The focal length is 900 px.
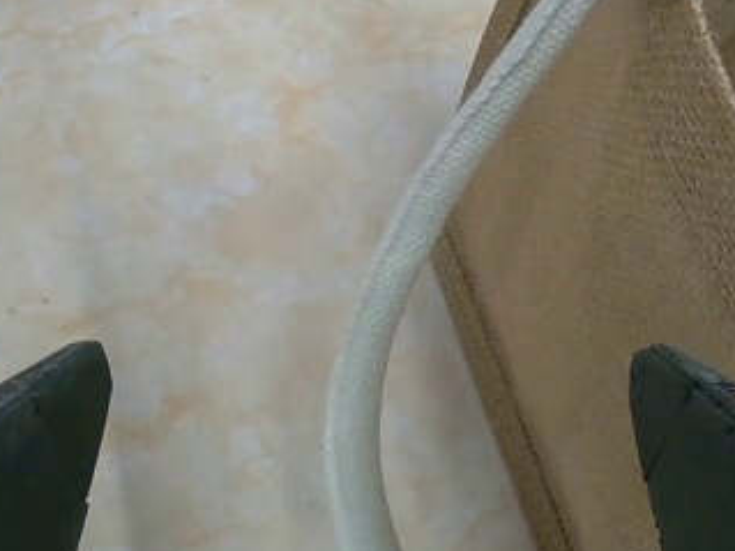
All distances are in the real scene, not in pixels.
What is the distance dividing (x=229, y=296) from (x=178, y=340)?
0.030 m

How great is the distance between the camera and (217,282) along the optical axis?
412mm

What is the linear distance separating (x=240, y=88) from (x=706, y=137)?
33.9cm

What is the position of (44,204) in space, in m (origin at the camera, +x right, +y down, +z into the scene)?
(-0.152, -0.034, 0.421)

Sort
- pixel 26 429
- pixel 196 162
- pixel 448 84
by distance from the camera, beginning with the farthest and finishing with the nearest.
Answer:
pixel 448 84
pixel 196 162
pixel 26 429

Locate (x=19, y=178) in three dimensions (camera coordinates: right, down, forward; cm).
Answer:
(-16.6, -4.6, 42.6)

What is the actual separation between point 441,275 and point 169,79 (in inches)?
6.93

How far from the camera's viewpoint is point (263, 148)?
448 millimetres

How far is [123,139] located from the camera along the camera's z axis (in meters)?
0.442

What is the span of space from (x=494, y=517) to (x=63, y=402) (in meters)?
0.277

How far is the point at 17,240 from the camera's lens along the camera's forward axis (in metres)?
0.411

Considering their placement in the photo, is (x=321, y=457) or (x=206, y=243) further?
(x=206, y=243)

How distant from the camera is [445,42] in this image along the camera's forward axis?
49.4 centimetres

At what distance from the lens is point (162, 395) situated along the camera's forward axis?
0.385 metres

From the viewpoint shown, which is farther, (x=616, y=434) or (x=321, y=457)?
(x=321, y=457)

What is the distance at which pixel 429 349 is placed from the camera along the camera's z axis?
1.337ft

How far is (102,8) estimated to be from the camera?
48.0 centimetres

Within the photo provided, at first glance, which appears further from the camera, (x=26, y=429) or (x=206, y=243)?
(x=206, y=243)

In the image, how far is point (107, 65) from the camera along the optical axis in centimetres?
46.2

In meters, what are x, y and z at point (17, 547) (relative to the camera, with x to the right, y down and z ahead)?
(-0.044, 0.034, 0.112)

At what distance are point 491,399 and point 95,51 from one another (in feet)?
0.886

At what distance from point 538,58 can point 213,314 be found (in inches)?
9.83

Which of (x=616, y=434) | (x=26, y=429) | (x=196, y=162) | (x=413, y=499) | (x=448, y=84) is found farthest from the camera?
(x=448, y=84)
